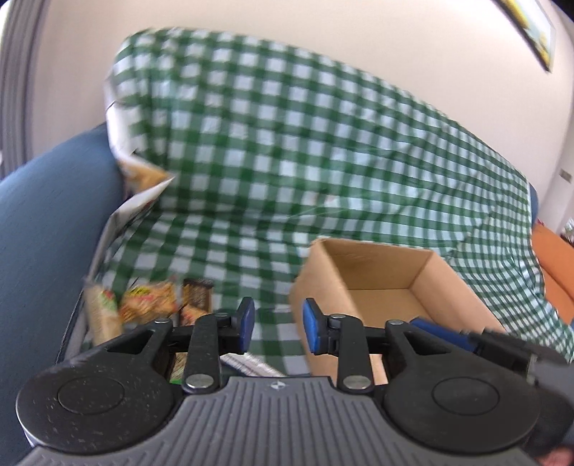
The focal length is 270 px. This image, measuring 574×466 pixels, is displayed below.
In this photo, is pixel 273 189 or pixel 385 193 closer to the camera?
pixel 273 189

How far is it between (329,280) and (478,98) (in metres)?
1.053

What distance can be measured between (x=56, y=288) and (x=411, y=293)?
603 millimetres

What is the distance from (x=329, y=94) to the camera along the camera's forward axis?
1.792 feet

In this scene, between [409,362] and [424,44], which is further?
[424,44]

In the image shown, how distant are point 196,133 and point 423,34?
0.820 meters

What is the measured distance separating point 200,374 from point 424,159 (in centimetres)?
79.3

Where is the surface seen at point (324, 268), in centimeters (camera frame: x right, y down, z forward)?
(5.8, 3.7, 34.4)

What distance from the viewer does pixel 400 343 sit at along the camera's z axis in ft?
0.252

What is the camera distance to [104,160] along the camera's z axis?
0.375 m

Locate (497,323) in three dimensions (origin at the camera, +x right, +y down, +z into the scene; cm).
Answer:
(35.9, 13.8, 31.6)

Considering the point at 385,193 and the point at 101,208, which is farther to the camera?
the point at 385,193

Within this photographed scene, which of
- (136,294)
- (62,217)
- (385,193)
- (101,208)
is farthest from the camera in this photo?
(385,193)

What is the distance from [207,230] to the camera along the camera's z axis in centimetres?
54.7

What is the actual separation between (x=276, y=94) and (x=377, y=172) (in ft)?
1.034

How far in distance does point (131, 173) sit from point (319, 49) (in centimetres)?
59.3

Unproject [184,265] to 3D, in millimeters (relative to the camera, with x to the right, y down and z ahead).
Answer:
(-157, 42, 421)

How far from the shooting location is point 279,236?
0.603 metres

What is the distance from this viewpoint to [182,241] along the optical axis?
495 mm

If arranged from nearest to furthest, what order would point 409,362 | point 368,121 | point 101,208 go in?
point 409,362, point 101,208, point 368,121

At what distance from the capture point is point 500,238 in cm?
84.8

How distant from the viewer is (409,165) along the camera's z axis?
656 mm

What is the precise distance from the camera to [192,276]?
0.412 metres
